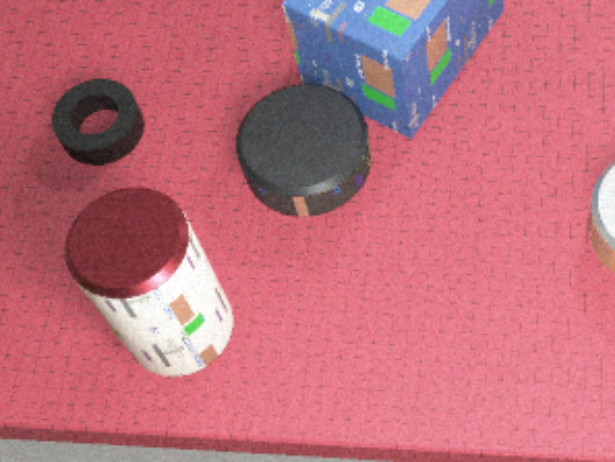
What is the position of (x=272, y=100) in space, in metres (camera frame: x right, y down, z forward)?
(-0.022, -0.085, 0.751)

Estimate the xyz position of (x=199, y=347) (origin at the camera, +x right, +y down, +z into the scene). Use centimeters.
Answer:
(-6.2, 6.8, 68.0)

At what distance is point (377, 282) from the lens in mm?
718

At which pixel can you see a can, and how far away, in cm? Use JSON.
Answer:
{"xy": [150, 280], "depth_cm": 60.3}

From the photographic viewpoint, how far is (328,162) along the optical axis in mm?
723

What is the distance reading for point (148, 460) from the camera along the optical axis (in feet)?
4.525

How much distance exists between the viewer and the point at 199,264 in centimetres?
63.7

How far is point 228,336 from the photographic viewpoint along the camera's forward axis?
27.85 inches

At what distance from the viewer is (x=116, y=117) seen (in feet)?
2.565

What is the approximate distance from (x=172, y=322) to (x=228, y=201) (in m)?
0.140

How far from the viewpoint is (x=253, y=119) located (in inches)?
29.38

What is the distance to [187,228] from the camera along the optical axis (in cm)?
61.7
